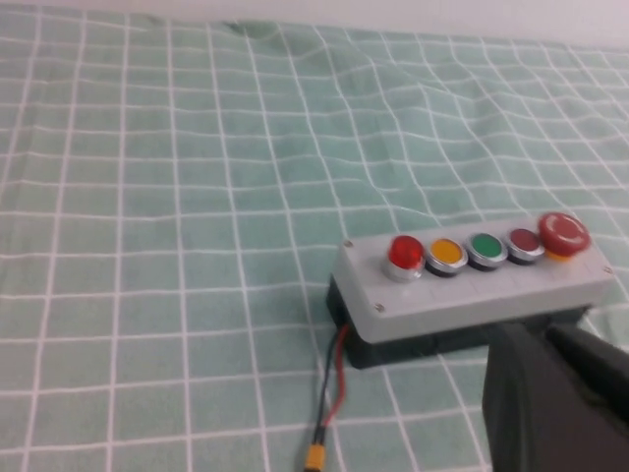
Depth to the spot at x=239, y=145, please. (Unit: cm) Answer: 59.3 cm.
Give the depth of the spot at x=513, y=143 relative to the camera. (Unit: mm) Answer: 654 mm.
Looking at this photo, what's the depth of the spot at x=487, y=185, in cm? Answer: 59.7 cm.
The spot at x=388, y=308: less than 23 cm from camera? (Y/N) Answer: N.
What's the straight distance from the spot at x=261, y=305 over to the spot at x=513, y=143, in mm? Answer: 360 mm.
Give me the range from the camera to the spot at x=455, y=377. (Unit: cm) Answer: 43.7 cm.
